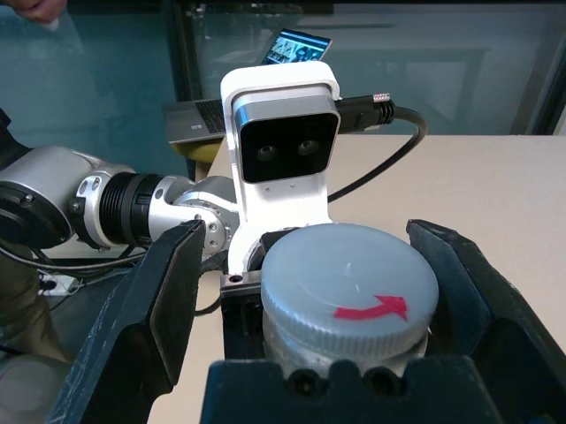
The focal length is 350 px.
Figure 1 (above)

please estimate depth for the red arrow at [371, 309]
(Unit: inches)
3.7

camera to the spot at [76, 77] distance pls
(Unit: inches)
47.6

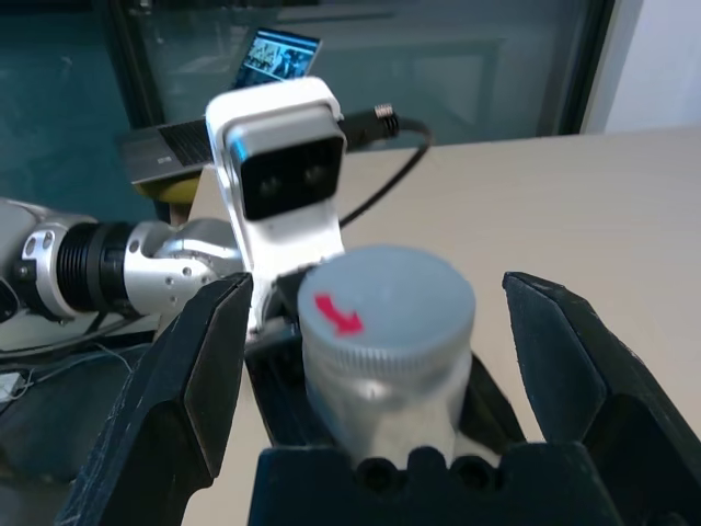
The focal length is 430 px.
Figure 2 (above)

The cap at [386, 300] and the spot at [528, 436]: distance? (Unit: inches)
8.6

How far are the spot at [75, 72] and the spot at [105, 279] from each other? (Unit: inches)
44.7

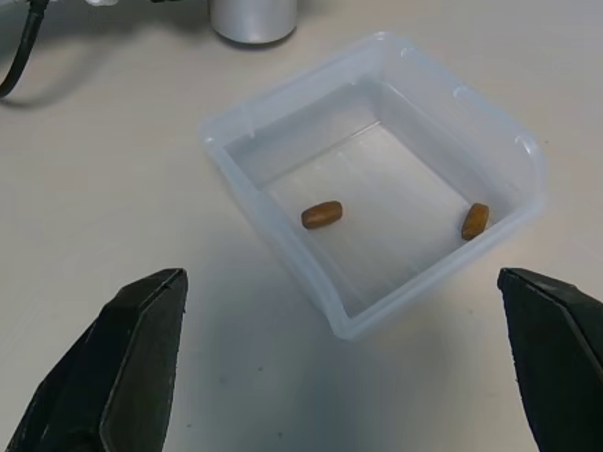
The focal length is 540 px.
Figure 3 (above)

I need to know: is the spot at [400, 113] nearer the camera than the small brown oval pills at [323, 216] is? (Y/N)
N

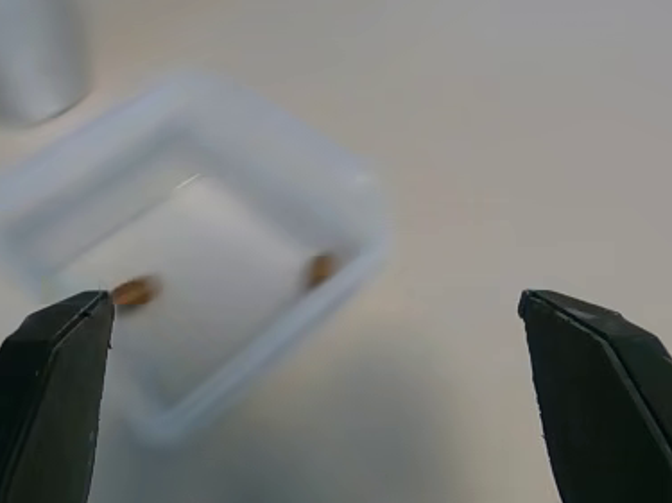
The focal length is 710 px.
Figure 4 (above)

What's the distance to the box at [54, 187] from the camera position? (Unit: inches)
10.4

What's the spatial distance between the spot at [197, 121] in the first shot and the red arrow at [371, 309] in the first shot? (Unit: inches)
30.5

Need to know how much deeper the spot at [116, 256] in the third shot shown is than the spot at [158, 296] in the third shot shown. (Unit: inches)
5.3

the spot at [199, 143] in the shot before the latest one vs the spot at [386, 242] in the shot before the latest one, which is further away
spot at [199, 143] in the shot before the latest one

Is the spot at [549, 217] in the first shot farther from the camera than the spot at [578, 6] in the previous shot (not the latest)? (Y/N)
Y

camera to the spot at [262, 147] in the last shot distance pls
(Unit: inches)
11.5

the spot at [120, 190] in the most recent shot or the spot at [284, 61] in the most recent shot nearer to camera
spot at [120, 190] in the most recent shot

